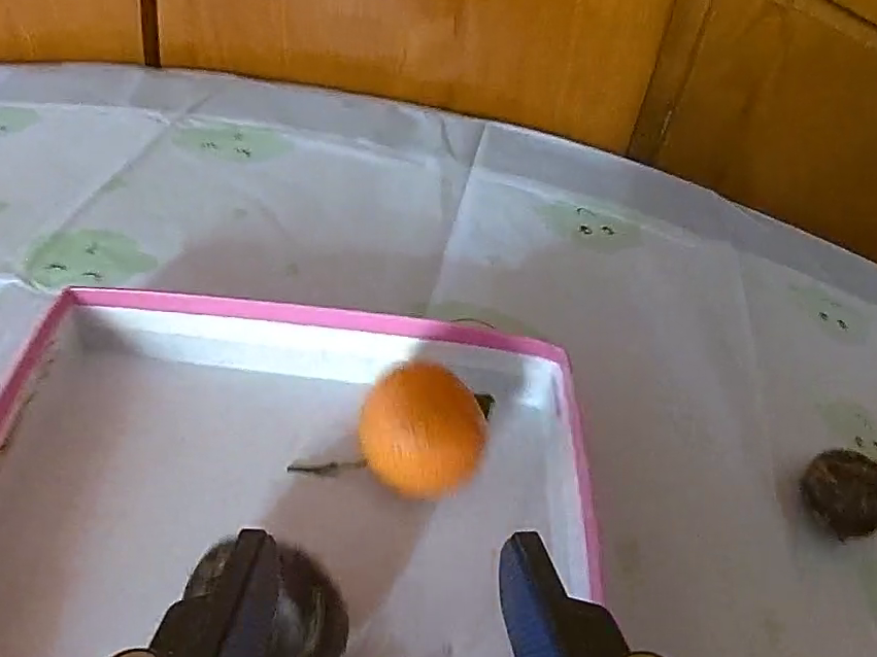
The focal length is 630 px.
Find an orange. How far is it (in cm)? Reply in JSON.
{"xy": [423, 425], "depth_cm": 18.7}
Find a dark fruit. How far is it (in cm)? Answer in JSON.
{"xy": [852, 495], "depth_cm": 20.1}
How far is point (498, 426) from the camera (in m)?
0.225
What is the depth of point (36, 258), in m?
0.262
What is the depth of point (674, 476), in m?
0.226
